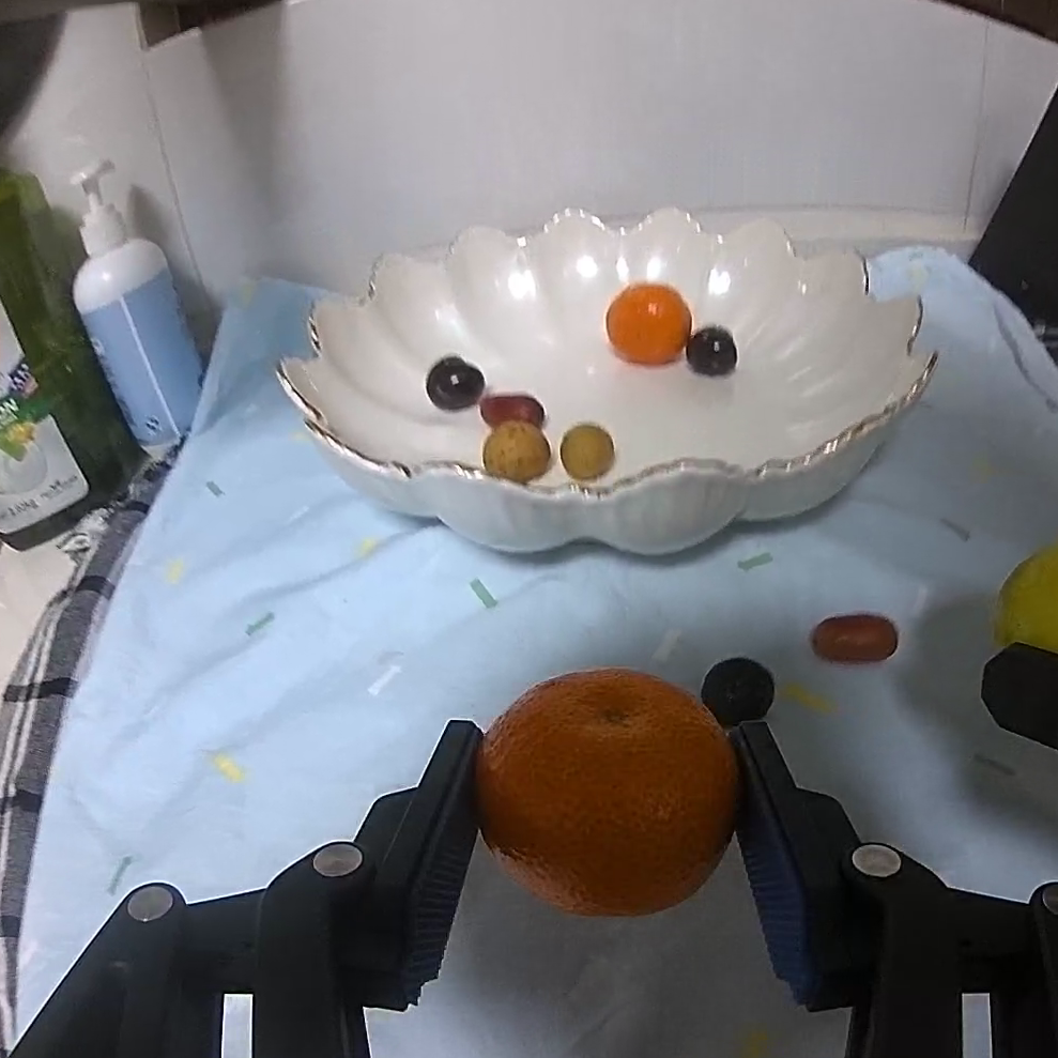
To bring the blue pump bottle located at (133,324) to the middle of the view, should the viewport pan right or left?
left
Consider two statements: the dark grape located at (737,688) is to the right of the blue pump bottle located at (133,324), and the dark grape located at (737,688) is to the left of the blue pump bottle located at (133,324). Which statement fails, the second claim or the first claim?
the second claim
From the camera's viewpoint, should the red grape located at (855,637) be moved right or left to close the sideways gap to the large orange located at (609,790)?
left
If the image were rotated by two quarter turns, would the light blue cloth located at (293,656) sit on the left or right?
right
